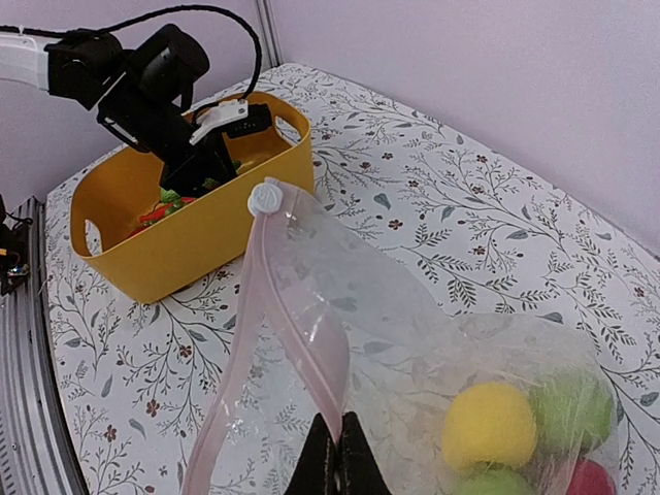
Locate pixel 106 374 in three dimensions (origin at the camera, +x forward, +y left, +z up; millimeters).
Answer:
(335, 263, -152)

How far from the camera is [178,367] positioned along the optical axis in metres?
0.336

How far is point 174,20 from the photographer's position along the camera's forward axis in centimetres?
64.5

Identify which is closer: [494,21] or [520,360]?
[520,360]

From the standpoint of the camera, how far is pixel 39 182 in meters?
0.632

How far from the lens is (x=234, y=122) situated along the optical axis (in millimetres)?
365

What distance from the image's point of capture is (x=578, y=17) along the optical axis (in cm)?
28.3

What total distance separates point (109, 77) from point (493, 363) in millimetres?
472

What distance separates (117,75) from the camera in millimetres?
279

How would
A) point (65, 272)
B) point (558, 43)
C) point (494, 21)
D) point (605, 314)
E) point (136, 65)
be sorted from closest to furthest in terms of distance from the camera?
point (136, 65), point (605, 314), point (558, 43), point (494, 21), point (65, 272)

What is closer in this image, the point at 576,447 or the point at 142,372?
the point at 576,447

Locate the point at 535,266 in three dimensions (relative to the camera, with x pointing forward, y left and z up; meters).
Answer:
(0.359, -0.236, -0.025)

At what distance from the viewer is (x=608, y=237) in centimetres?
36.7

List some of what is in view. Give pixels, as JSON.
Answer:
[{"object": "zipper", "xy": [248, 301]}, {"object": "yellow ball", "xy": [488, 425]}, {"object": "small white slider", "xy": [266, 196]}, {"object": "zip-top bag", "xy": [356, 294]}]

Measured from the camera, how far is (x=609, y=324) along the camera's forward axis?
296 millimetres

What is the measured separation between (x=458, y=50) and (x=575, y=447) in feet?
1.759

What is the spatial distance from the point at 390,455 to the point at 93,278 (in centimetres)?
45.6

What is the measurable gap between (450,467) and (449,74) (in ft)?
1.768
